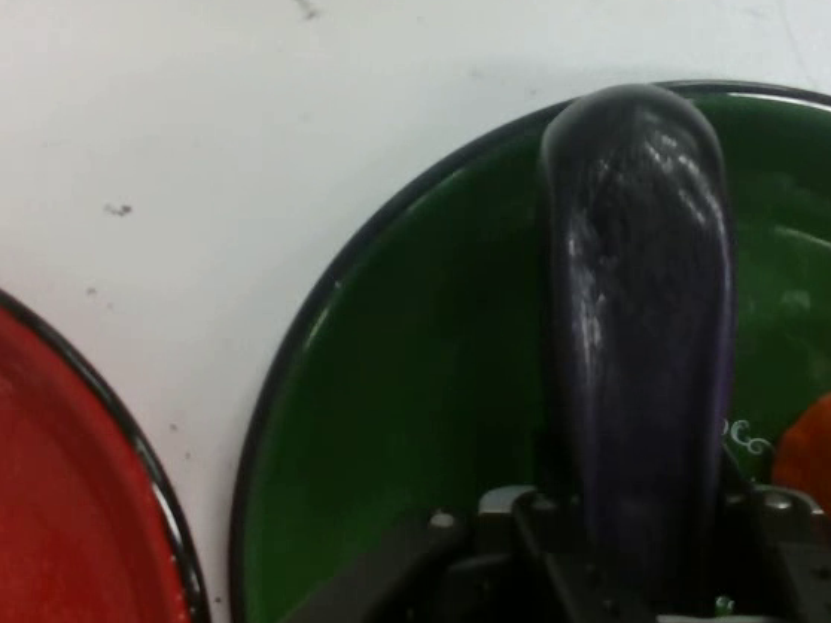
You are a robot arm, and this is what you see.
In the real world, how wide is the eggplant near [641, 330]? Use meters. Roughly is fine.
0.03 m
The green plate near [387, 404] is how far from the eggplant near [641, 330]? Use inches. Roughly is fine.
4 in
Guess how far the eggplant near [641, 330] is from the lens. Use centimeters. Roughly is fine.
15 cm
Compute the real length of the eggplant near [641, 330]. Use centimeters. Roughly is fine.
9 cm
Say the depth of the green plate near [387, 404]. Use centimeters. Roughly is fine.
24 cm
